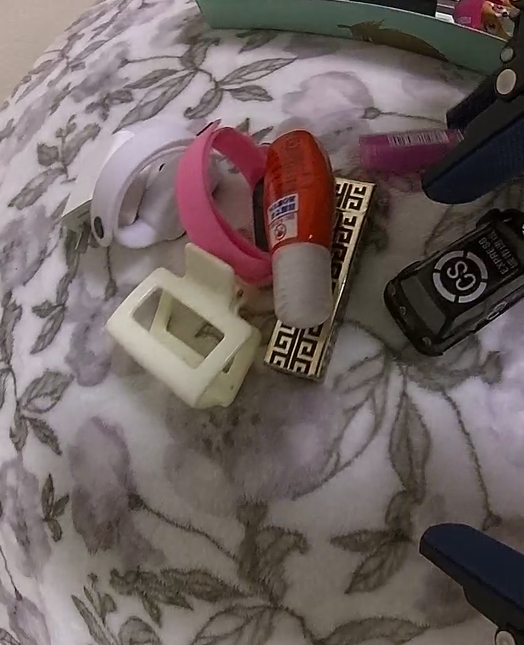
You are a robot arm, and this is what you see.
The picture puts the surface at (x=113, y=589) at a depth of one hundred forty-seven millimetres.
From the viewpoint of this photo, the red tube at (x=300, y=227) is one hundred twenty millimetres away.
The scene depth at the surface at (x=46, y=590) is one hundred sixty millimetres.
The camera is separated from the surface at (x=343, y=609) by one hundred nineteen millimetres.
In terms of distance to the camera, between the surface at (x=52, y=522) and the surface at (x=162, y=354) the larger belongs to the surface at (x=52, y=522).
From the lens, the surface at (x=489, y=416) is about one hundred twenty-one millimetres away.
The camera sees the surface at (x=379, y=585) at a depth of one hundred seventeen millimetres.
